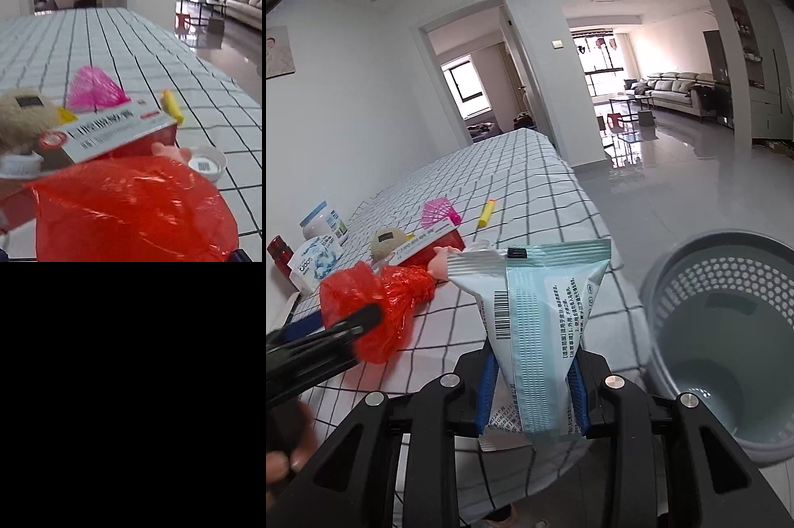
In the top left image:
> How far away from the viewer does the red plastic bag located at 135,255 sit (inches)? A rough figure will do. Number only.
3
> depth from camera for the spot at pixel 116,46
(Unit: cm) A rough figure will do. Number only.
56
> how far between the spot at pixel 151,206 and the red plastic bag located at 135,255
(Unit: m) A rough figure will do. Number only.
0.02
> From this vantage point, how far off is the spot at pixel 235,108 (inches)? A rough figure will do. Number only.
14
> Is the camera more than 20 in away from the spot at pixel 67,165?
no
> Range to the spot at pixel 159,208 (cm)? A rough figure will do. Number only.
10
